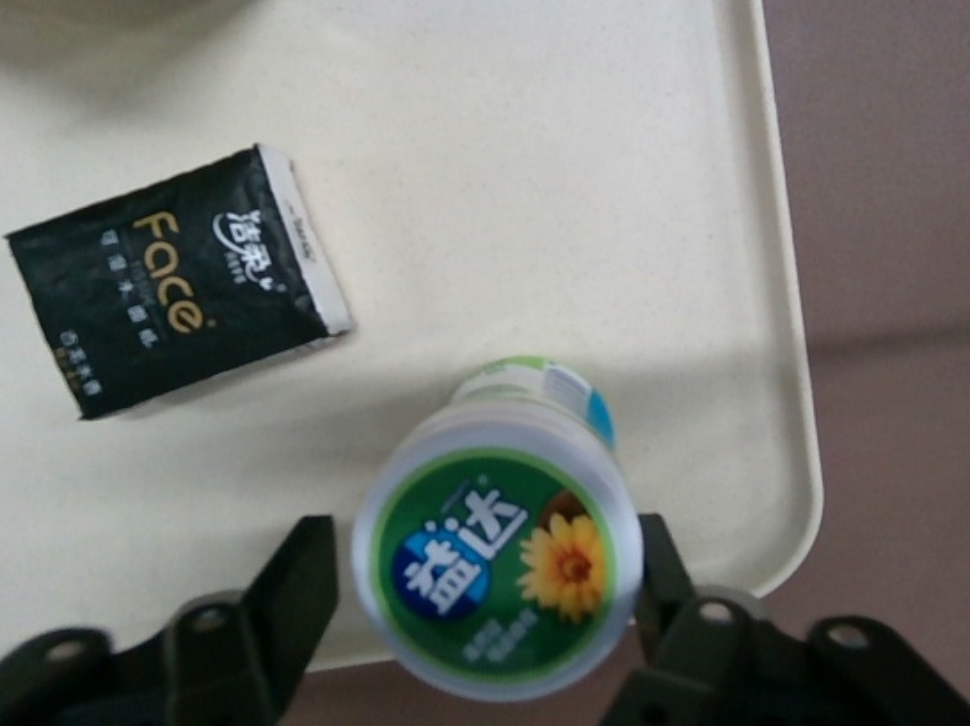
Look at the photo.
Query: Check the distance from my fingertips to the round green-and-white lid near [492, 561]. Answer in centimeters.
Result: 2.5 centimeters.
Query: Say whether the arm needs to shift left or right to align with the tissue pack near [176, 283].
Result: Left.
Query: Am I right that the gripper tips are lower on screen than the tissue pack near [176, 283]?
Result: Yes.
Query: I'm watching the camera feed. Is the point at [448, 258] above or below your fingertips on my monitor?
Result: Above.
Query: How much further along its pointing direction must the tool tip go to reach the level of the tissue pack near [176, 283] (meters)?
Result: 0.028 meters.
